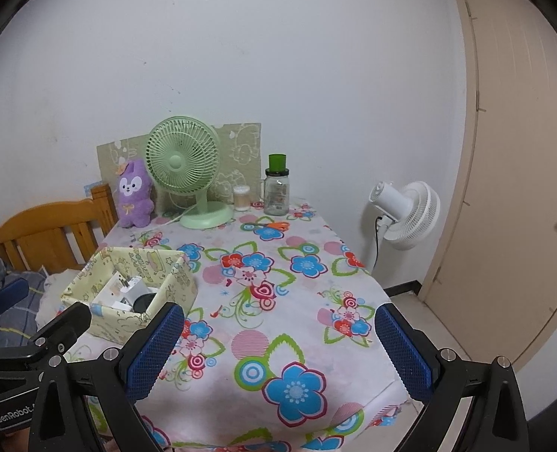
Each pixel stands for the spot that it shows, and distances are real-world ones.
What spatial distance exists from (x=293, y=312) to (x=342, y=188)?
2.102ft

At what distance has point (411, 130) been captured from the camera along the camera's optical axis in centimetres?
82.6

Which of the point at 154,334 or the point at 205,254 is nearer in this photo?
the point at 154,334

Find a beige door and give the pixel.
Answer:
(524, 169)

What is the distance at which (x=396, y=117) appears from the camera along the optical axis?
2.588 ft

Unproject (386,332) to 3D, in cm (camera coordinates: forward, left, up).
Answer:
(8.8, -4.9, -4.7)

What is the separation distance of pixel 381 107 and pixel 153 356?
97.7 cm

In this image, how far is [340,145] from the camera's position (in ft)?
2.639

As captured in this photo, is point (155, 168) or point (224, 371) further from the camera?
point (155, 168)

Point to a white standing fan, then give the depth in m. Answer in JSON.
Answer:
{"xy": [404, 214], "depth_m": 0.765}

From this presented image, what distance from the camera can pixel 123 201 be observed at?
2.015 feet

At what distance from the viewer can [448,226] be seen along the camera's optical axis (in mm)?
1051

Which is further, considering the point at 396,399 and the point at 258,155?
the point at 258,155

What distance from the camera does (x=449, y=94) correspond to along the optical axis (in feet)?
2.507

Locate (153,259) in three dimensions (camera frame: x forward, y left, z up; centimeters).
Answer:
(36.8, 22.5, -5.8)

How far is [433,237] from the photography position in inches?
44.91

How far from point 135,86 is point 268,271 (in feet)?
2.352

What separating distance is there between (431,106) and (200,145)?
1000mm

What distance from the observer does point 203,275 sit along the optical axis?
45.7 centimetres
